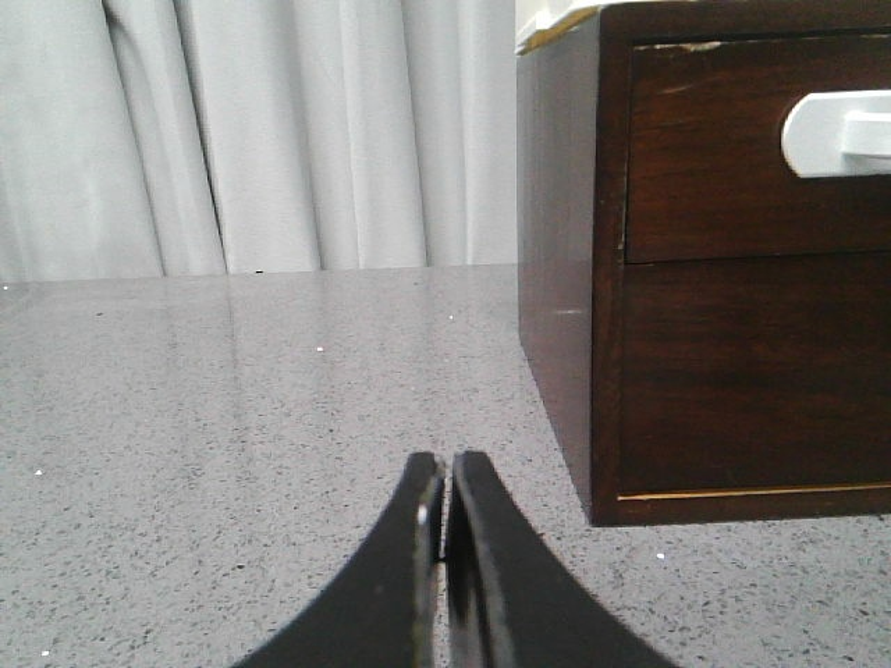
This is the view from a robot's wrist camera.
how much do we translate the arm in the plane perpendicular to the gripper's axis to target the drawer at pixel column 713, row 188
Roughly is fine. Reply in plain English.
10 cm right and 2 cm up in the gripper's frame.
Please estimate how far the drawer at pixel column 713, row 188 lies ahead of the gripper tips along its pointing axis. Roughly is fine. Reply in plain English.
Around 16 cm to go.
